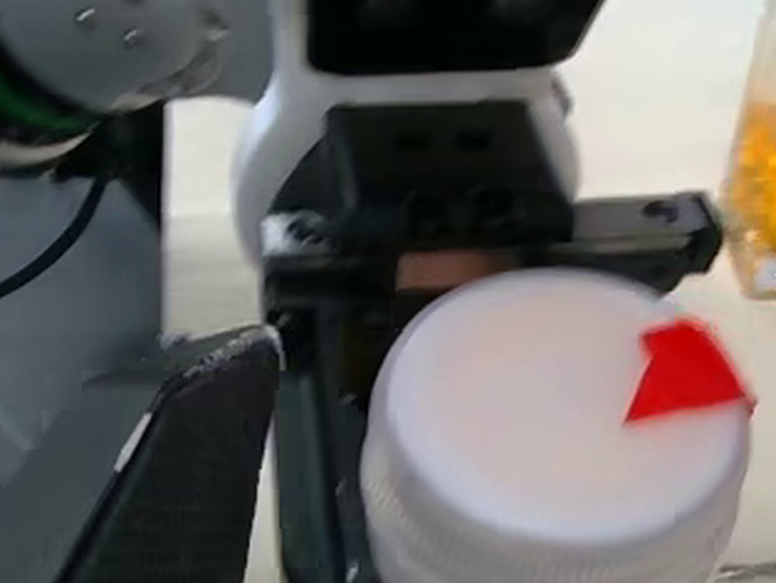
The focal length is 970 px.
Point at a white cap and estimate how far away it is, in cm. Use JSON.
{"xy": [552, 537], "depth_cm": 8.5}
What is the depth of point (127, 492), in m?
0.065
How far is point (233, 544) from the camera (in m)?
0.084
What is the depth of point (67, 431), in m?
0.071
